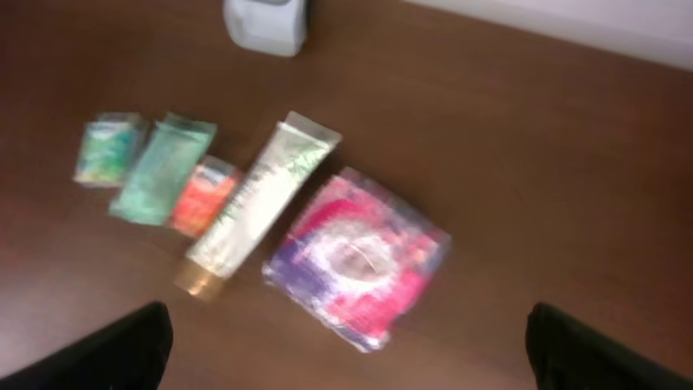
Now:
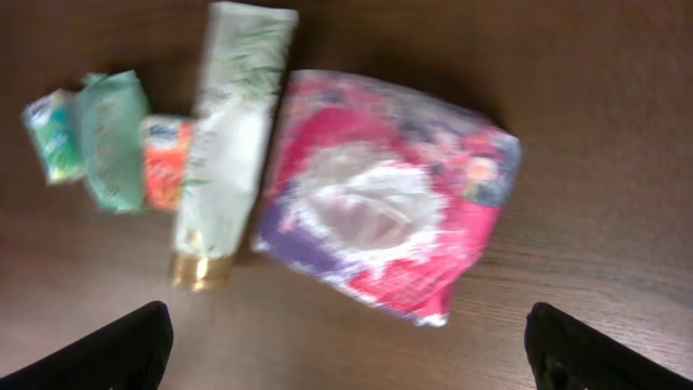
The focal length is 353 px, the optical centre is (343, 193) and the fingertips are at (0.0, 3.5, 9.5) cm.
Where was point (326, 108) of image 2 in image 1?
[342, 199]
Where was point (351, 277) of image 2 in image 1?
[331, 303]
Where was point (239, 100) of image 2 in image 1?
[281, 178]
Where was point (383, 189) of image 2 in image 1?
[368, 251]
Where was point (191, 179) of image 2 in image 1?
[228, 214]
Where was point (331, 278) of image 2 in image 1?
[315, 302]
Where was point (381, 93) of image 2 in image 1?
[376, 201]
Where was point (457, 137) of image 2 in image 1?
[411, 235]
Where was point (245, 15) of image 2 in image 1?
[297, 135]
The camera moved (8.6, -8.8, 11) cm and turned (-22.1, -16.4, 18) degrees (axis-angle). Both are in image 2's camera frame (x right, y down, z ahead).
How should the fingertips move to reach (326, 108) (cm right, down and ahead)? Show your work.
In image 1: (342, 199)
Lens distortion: small
Without the rotation = (342, 199) rotated by (22.1, 16.4, -18) degrees = (428, 38)
Shift in x = 428 - 326 = 102 px
Pixels from centre = 428 - 343 = 85 px
Depth = (focal length * move right - pixels from centre * move ahead) / shift = (353 * 8.6 - 85 * 11) / 102 = (3035.8 - 935) / 102 = 2100.8 / 102 = 20.6 cm
Right of the camera = (x - centre x) * depth / focal length = (326 - 343) * 20.6 / 353 = -1.0 cm
Down from the camera = (y - centre y) * depth / focal length = (108 - 193) * 20.6 / 353 = -5.0 cm
From the fingertips = (right, down, depth) - fingertips = (-1.0, -5.0, 20.6) - (0.0, 3.5, 9.5) = (-1.0, -8.5, 11.1) cm
Between the fingers? no
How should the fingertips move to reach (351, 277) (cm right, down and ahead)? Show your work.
In image 1: (331, 303)
Lens distortion: small
Without the rotation = (331, 303) rotated by (22.1, 16.4, -18) degrees = (446, 148)
Shift in y = 148 - 277 = -129 px
Pixels from centre = 148 - 193 = -45 px
Depth = (focal length * move down - pixels from centre * move ahead) / shift = (353 * (-8.8) - (-45) * 11) / (-129) = (-3106.4 - (-495)) / (-129) = -2611.4 / (-129) = 20.2 cm
Right of the camera = (x - centre x) * depth / focal length = (351 - 343) * 20.2 / 353 = 0.5 cm
Down from the camera = (y - centre y) * depth / focal length = (277 - 193) * 20.2 / 353 = 4.8 cm
From the fingertips = (right, down, depth) - fingertips = (0.5, 4.8, 20.2) - (0.0, 3.5, 9.5) = (0.5, 1.3, 10.7) cm
Between the fingers? no
